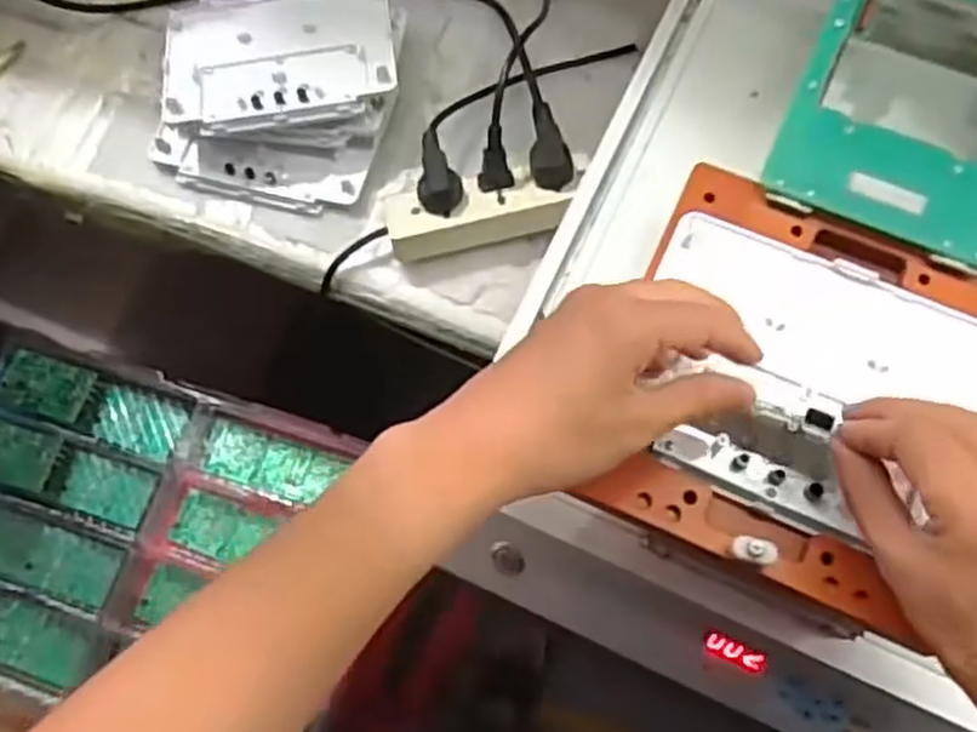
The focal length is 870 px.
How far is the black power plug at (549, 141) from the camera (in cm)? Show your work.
Edges: (542, 101), (557, 191)
Real size: about 7.2 cm
Size in pixels = sqrt((557 - 542)^2 + (191 - 101)^2) = 91 px
Depth = focal length * real size / size in pixels = 870 * 7.2 / 91 = 68.8 cm
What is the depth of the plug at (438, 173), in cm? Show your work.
Edges: (434, 129), (425, 210)
Real size: about 6.4 cm
Size in pixels = sqrt((434 - 425)^2 + (210 - 129)^2) = 81 px
Depth = focal length * real size / size in pixels = 870 * 6.4 / 81 = 68.7 cm
